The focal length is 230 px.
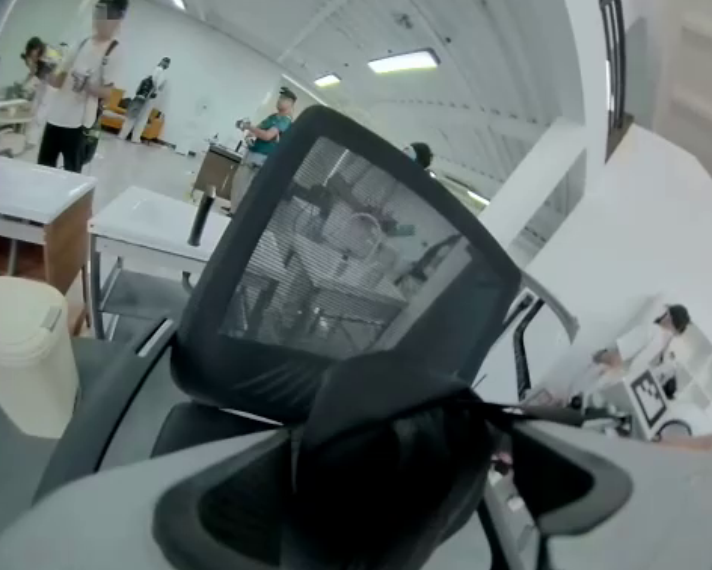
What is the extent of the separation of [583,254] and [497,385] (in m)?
1.84

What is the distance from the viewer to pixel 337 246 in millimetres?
320

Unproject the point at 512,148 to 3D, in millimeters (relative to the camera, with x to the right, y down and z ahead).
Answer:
(1919, -1865, 2357)

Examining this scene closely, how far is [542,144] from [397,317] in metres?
1.91

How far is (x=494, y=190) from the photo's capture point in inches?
146.05

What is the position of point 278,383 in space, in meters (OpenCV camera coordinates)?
(-0.119, 0.143, 0.316)

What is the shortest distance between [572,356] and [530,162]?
1.69 metres

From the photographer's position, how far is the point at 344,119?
0.30 m

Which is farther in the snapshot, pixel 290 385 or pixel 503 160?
pixel 503 160

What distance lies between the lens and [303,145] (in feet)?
0.94

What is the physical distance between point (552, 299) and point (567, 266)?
4.804 ft

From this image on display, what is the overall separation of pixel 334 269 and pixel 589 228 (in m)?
2.62

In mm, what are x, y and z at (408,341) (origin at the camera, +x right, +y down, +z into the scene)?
(86, 94, 363)

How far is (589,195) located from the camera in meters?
1.56

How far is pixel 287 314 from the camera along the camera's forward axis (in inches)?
12.04

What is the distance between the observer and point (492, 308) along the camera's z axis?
38.6cm

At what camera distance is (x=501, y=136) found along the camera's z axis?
2.30 metres

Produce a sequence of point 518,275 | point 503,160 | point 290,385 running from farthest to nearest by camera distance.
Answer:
point 503,160 → point 518,275 → point 290,385

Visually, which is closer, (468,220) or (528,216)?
(468,220)

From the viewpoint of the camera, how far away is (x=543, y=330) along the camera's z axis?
0.77 m

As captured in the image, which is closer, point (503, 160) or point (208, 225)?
point (208, 225)

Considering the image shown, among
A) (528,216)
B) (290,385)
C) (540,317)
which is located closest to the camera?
(290,385)

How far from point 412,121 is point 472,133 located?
4.405 ft
